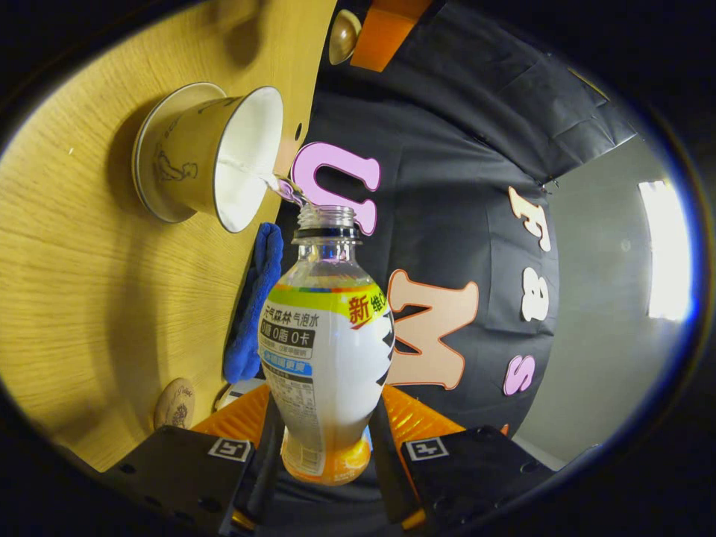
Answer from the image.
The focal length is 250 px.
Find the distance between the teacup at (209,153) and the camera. 5.7 cm.
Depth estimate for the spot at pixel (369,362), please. The camera is 8.2 cm from the spot at pixel (369,362).
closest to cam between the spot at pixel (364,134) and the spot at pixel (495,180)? That would be the spot at pixel (364,134).
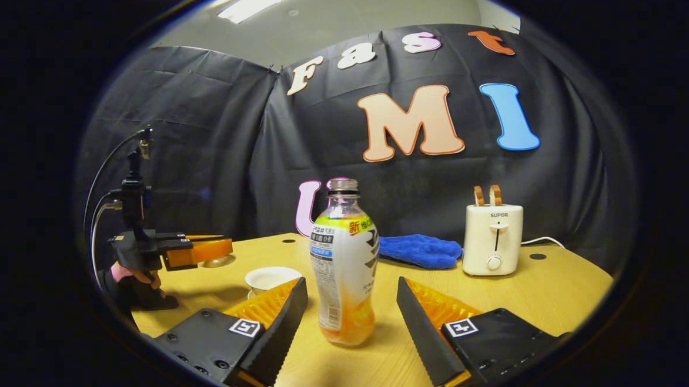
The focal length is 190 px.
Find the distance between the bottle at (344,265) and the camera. 13.8 cm.
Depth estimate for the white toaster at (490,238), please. The camera is 27.2 cm from the white toaster at (490,238).
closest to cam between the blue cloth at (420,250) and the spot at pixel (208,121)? That would be the blue cloth at (420,250).
